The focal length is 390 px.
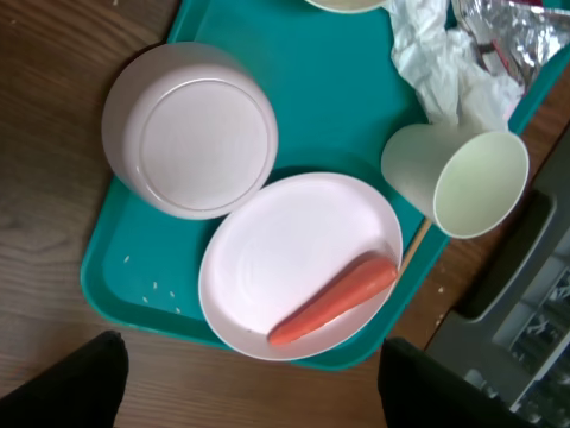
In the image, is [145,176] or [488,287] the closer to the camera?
[145,176]

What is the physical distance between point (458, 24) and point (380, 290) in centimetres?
22.0

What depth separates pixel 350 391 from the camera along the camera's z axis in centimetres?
45.2

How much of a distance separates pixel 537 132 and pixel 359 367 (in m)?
0.30

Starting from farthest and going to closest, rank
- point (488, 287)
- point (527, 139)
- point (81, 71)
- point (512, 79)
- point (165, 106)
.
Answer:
point (488, 287) → point (527, 139) → point (512, 79) → point (81, 71) → point (165, 106)

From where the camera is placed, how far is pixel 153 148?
21.6cm

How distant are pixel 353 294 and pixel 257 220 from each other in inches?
4.45

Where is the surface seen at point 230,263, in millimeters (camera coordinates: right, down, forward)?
(-47, 42, 327)

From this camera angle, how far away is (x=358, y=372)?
443 millimetres

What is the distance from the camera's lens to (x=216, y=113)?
223 millimetres

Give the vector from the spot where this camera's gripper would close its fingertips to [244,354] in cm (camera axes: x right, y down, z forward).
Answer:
(-3.2, 10.6, 28.6)

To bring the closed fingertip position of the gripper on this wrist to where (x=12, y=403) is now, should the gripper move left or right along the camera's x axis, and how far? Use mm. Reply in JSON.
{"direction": "left", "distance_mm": 34}

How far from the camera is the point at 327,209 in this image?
338 mm

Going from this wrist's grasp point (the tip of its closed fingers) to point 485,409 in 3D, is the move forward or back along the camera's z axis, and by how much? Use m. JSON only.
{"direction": "back", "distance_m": 0.031}

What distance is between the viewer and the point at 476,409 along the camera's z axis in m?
0.07

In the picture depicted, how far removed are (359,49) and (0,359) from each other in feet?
1.25

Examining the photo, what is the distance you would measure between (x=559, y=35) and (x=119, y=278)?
38.3 centimetres

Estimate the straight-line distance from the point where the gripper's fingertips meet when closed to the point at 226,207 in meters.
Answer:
0.17

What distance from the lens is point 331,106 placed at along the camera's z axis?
30.6 cm

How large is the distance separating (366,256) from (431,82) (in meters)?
0.16

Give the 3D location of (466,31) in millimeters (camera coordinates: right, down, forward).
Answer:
(130, -131, 288)

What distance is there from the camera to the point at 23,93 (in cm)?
23.7

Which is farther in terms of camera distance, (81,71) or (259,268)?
(259,268)

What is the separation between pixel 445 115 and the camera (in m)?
0.30

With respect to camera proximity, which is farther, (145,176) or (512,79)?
(512,79)

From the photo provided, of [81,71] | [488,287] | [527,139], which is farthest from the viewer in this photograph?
[488,287]

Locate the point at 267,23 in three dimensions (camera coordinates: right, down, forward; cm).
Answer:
(-1.2, -13.3, 26.8)
